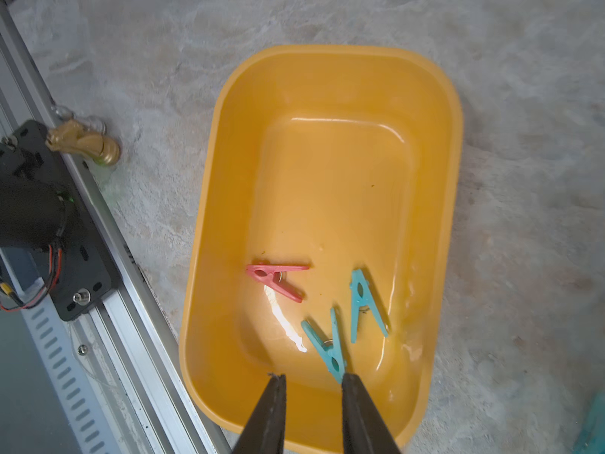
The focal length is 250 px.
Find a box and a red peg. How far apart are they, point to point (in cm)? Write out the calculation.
Box: pixel (236, 156), depth ≈ 22.2 cm
Red peg: pixel (276, 282), depth ≈ 22.8 cm
Offset across the image ≈ 10.8 cm
Depth offset = 22.8 - 22.2 = 0.6 cm
Straight-line distance = sqrt(offset across the image^2 + depth offset^2) = sqrt(10.8^2 + 0.6^2) = 10.8 cm
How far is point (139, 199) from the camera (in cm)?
26.8
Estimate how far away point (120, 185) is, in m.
0.273
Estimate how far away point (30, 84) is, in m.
0.302
